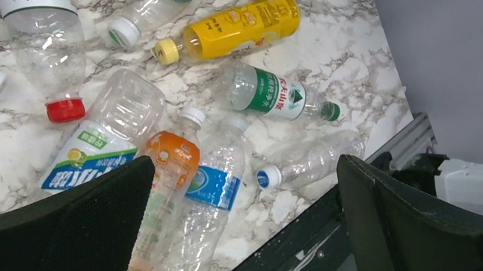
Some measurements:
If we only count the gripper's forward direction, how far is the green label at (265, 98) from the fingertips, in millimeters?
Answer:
About 223 millimeters
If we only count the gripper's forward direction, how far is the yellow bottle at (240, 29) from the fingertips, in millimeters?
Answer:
About 287 millimeters
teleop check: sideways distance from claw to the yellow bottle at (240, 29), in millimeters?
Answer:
Left: 16 millimeters
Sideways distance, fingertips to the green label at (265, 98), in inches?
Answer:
Right: 0.6 inches
